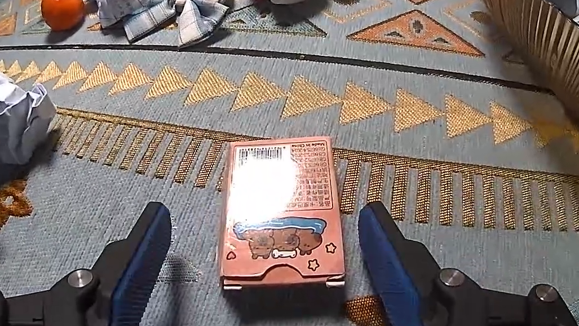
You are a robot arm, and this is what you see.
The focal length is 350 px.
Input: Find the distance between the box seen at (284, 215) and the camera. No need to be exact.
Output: Depth: 12 cm.
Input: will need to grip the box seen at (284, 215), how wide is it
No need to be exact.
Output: I'd say 4 cm.
